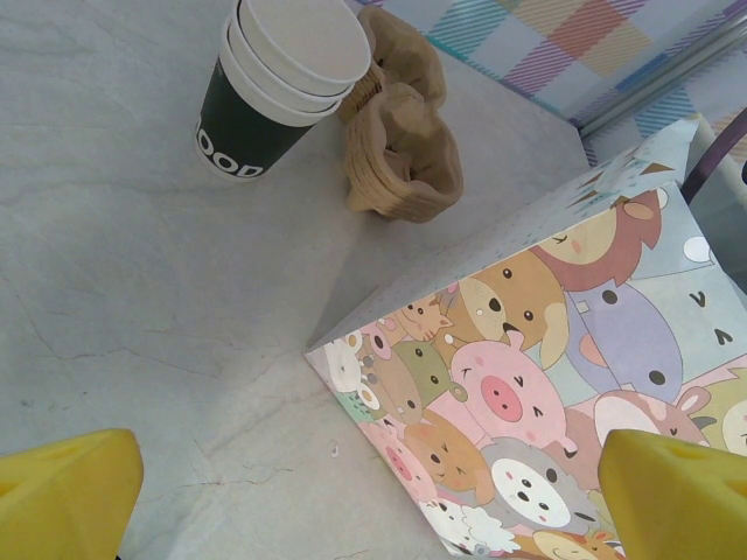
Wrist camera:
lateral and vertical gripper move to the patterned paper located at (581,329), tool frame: right 8.5 centimetres, down 2.5 centimetres
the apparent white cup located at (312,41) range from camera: 27.4 centimetres
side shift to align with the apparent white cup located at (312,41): left 3.3 centimetres
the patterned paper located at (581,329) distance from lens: 18.2 centimetres
